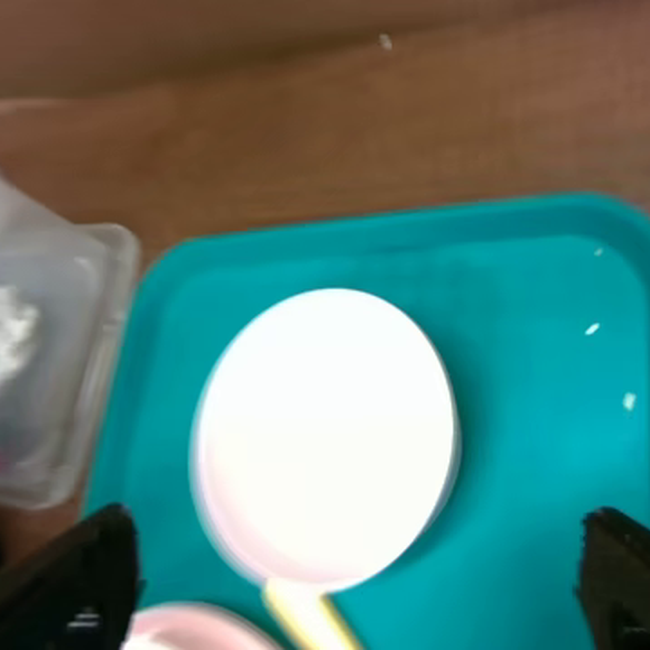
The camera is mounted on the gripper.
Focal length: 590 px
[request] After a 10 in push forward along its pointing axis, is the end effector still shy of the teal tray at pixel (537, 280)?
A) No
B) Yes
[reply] A)
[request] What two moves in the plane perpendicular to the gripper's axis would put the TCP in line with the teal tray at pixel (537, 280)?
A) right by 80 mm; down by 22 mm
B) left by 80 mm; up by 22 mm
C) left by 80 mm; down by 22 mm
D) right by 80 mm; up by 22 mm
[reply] A)
